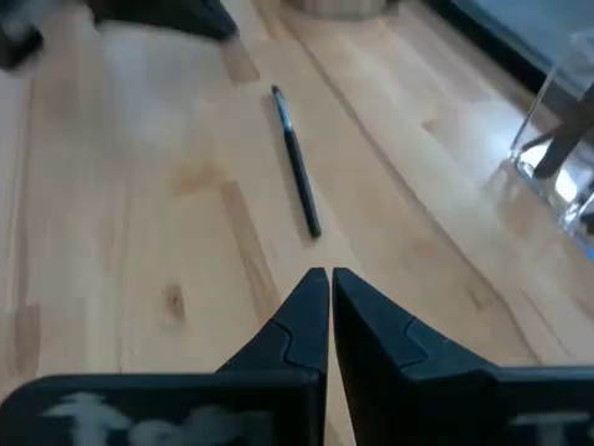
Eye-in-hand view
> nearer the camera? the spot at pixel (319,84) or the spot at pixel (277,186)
The spot at pixel (277,186).
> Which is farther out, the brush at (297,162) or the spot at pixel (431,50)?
The spot at pixel (431,50).
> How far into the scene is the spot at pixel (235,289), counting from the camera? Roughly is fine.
20 cm.
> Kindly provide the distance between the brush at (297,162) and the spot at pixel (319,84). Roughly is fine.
9 cm.
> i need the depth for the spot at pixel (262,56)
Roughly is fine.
32 cm.
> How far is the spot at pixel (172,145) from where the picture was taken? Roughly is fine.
26 cm.
